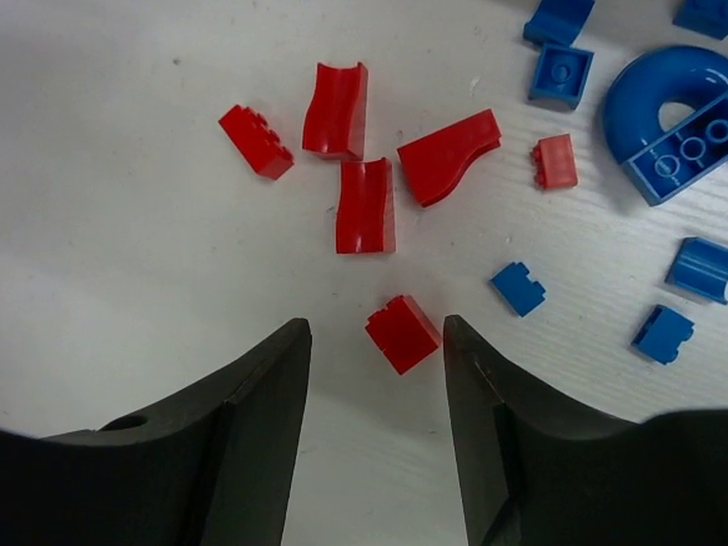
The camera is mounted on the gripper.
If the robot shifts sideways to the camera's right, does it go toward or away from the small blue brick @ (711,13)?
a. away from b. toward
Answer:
b.
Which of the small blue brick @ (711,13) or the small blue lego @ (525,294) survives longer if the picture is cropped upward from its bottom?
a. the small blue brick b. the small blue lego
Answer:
a.
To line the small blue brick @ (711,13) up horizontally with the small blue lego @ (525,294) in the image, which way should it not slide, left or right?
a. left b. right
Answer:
b.
